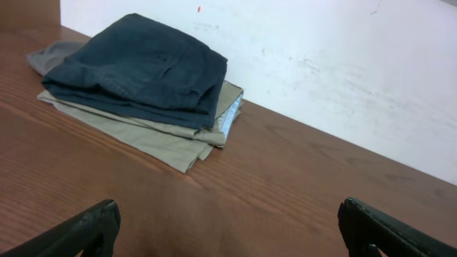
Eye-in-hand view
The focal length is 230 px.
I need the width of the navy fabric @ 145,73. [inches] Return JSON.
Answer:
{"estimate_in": 9.9}
